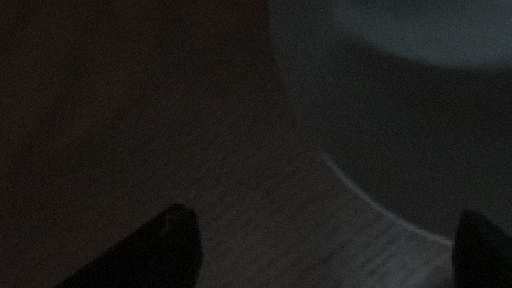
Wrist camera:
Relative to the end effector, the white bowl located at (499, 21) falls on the right.
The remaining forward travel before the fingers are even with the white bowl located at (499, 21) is 67 millimetres.
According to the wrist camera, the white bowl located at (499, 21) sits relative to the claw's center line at 26 millimetres up.
